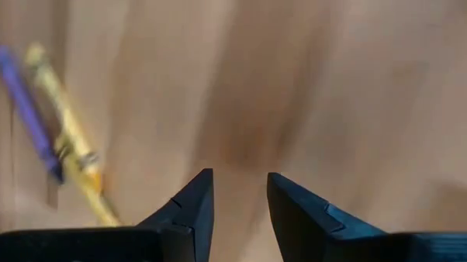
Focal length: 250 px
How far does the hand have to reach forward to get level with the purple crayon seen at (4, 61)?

7.0cm

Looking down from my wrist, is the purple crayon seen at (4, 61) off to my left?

Yep

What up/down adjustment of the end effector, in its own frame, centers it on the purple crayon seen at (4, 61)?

Up 4.5cm

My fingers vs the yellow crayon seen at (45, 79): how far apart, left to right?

Left 11.9cm

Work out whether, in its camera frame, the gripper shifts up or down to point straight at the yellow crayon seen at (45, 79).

Up

